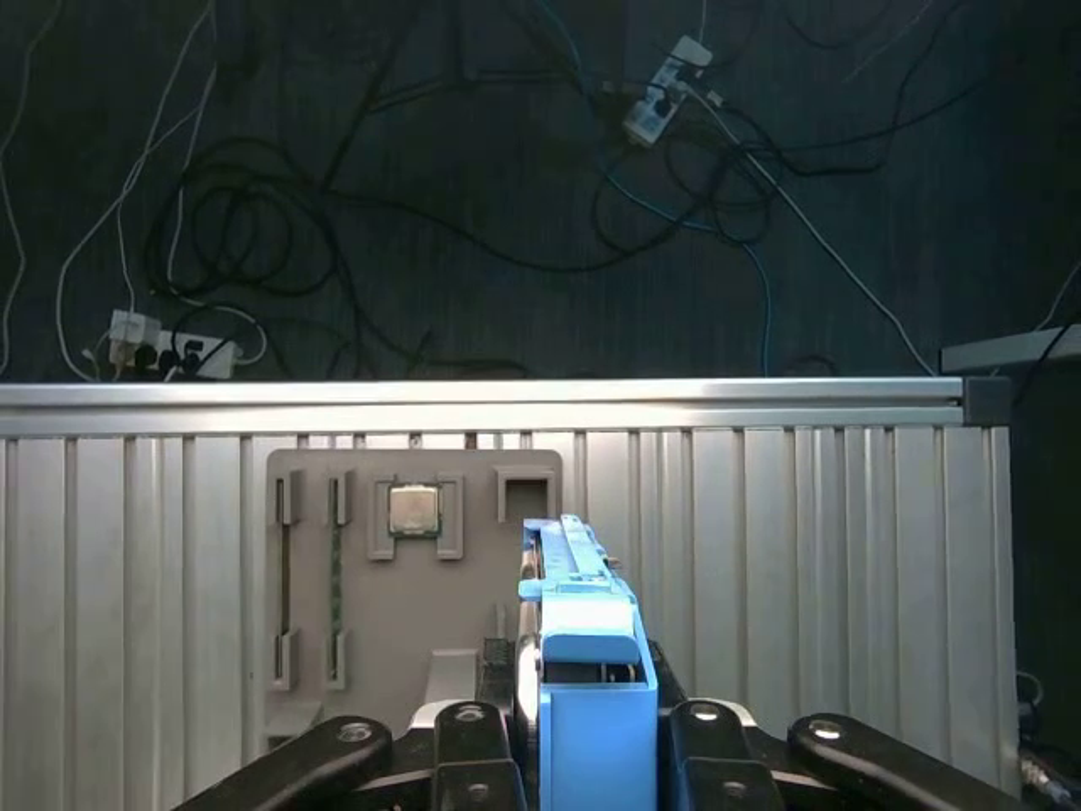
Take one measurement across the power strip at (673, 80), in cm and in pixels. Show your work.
Real size ~ 24.7 cm
Opposite edges: (632, 141), (699, 44)
Size in pixels = sqrt((699 - 632)**2 + (141 - 44)**2) = 118 px
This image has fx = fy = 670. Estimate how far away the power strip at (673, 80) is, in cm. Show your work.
Distance = focal length * real size / size in pixels = 670 * 24.7 / 118 = 140.2 cm
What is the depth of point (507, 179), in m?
1.32
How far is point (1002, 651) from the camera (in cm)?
50.4
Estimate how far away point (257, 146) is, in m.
1.29
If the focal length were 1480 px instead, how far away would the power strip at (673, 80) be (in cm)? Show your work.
Distance = focal length * real size / size in pixels = 1480 * 24.7 / 118 = 309.8 cm
